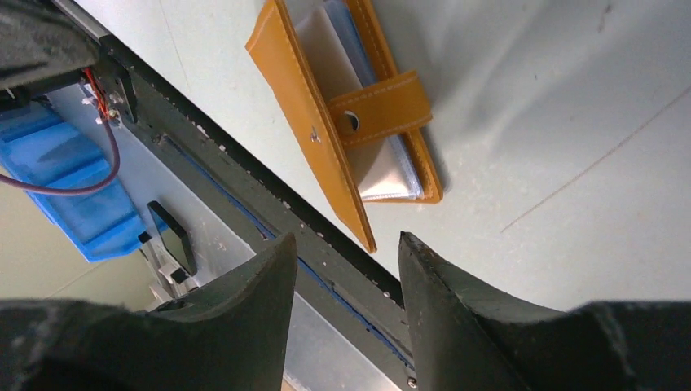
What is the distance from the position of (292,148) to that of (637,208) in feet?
0.595

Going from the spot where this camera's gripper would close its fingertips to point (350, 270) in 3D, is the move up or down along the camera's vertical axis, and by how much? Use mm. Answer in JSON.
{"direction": "down", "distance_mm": 40}

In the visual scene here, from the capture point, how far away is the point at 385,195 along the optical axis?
185 millimetres

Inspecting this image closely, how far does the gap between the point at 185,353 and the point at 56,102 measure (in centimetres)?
74.4

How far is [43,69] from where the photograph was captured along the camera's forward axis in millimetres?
107

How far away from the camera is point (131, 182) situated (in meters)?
0.575

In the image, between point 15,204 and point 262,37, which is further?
point 15,204

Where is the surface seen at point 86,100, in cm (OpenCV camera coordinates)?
(-34.2, -12.6, 45.4)

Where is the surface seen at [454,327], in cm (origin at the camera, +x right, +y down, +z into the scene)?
(2.2, 2.7, 7.1)

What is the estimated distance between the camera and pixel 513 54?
118 millimetres

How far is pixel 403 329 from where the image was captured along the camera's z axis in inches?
10.65

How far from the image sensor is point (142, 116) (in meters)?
0.367

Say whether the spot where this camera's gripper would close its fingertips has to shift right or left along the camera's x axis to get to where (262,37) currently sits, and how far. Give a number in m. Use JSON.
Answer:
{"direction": "left", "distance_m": 0.035}

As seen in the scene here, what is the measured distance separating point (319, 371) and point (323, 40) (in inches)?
18.09

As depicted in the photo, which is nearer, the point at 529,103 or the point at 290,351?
the point at 529,103

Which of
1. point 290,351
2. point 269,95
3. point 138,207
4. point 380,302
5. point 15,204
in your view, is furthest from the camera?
point 15,204

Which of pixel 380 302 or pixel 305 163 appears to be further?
pixel 380 302

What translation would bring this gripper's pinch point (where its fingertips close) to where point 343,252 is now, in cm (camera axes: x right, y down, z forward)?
(-0.3, 2.5, 11.7)

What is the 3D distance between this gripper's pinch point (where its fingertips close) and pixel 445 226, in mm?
62

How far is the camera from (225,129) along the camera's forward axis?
0.277m

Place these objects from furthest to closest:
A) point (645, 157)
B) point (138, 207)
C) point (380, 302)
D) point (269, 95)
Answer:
point (138, 207) > point (380, 302) > point (269, 95) > point (645, 157)

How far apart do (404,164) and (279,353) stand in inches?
3.82

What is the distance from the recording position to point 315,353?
454 millimetres

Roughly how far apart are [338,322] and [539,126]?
0.268 metres

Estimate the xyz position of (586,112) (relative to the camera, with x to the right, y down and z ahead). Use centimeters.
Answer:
(7.8, -2.8, 11.4)

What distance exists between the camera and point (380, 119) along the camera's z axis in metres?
0.140

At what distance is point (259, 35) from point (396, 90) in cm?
6.2
